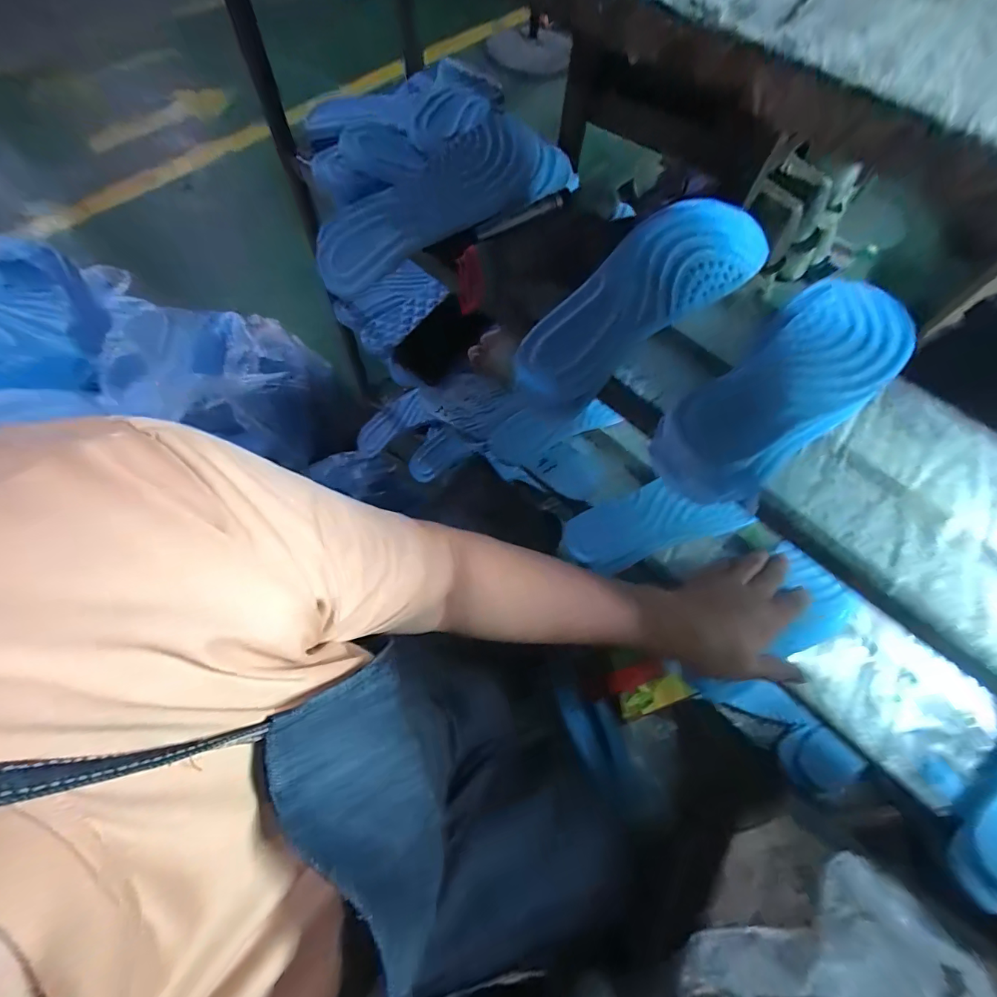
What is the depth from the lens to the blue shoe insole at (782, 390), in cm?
32.7
